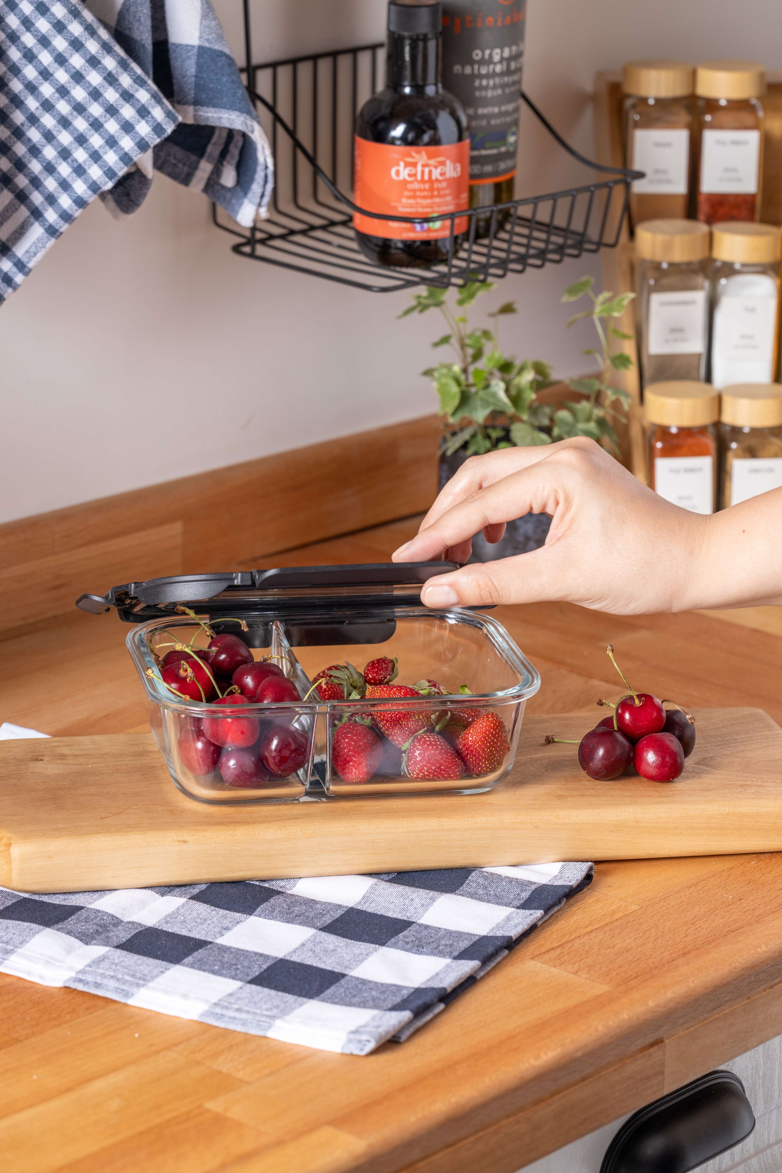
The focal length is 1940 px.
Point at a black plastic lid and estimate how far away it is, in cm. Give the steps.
Pixel: (273, 590)
Edges: (76, 604), (456, 569)
Apparent size = sqrt((456 - 76)**2 + (604 - 569)**2) = 382 px
Real size ~ 19.2 cm
Depth = focal length * real size / apparent size = 1940 * 19.2 / 382 = 97.5 cm
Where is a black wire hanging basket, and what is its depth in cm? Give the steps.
Pixel: (328, 211)
Edges: (272, 151), (613, 246)
Apparent size = sqrt((613 - 272)**2 + (246 - 151)**2) = 354 px
Real size ~ 22.7 cm
Depth = focal length * real size / apparent size = 1940 * 22.7 / 354 = 124.4 cm
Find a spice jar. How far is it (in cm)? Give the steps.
Pixel: (658, 136)
Edges: (657, 61), (659, 217)
Apparent size = sqrt((659 - 657)**2 + (217 - 61)**2) = 156 px
Real size ~ 10.8 cm
Depth = focal length * real size / apparent size = 1940 * 10.8 / 156 = 134.3 cm
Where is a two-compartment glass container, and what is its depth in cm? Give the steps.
Pixel: (311, 646)
Edges: (79, 604), (532, 692)
Apparent size = sqrt((532 - 79)**2 + (692 - 604)**2) = 461 px
Real size ~ 23.3 cm
Depth = focal length * real size / apparent size = 1940 * 23.3 / 461 = 98.1 cm
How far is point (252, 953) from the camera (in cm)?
88.5
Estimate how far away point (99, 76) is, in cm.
103.3
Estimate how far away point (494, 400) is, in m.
1.24
